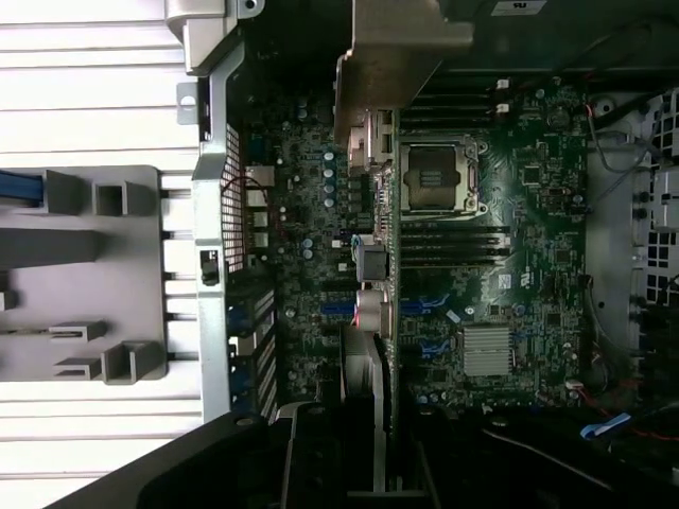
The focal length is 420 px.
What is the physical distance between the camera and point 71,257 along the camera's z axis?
0.361 metres

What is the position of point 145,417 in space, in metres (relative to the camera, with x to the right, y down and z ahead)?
(-0.192, 0.157, 0.413)

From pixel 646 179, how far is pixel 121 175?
0.492 meters

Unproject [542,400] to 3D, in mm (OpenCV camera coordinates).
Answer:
(190, 131, 386)

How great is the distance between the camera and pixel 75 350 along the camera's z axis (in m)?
0.403

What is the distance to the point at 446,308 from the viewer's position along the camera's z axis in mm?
384

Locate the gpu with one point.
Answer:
(384, 64)

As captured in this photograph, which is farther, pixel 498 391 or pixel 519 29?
pixel 498 391

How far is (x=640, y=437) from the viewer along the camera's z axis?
34.9 cm

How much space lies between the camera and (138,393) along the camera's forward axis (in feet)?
1.352

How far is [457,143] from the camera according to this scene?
0.373 metres

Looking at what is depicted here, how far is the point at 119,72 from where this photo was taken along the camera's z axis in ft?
1.286

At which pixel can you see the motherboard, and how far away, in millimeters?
(509, 244), 364 millimeters

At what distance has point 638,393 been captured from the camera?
13.77 inches

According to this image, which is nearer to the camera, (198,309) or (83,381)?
(198,309)

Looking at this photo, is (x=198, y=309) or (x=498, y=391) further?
(x=498, y=391)

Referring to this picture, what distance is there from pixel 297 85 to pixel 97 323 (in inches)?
11.47

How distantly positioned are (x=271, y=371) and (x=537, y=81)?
343 mm

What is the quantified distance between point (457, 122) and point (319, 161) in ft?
0.421
